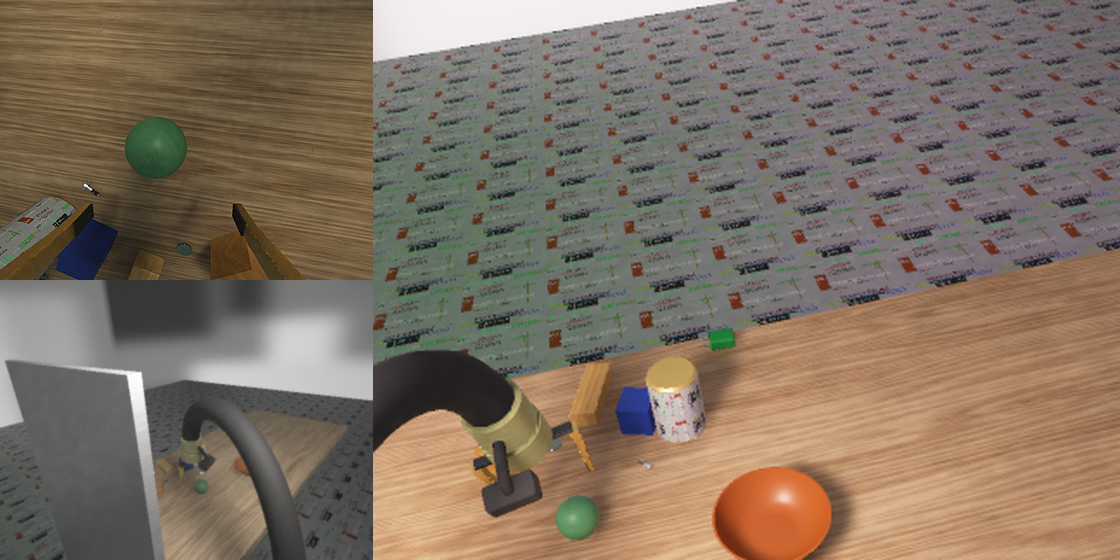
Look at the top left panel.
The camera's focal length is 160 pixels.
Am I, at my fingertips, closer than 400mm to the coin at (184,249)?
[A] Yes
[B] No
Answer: A
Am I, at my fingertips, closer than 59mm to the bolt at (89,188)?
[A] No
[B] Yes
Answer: A
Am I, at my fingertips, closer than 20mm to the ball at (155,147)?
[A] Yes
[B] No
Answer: B
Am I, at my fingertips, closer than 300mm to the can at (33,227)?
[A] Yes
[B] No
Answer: A
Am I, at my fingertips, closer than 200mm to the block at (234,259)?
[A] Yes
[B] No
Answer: A
